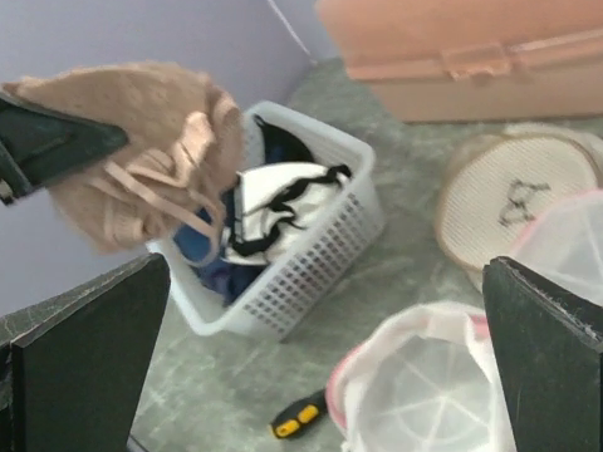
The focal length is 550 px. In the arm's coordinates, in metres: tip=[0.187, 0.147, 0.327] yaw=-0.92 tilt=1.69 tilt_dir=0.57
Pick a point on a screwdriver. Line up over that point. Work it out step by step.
Screwdriver: at (308, 409)
Spot straight below the gripper: below the picture
Error right in the picture ≈ -0.234 m
Error up in the picture ≈ 0.153 m
Picture right, in the arm's axes = (cos(yaw), sin(yaw)) = (cos(-0.92), sin(-0.92)) = (0.606, -0.796)
Picture up, in the arm's axes = (-sin(yaw), cos(yaw)) = (0.796, 0.606)
Move = error right * picture right + error up * picture up = -0.234 * (0.606, -0.796) + 0.153 * (0.796, 0.606) = (-0.020, 0.279) m
New position = tip + move = (0.187, 0.147) + (-0.020, 0.279) = (0.167, 0.426) m
Distance to move = sqrt((-0.020)^2 + 0.279^2) = 0.280 m
Already lined up (within 0.02 m)? 0.280 >= 0.02, so no
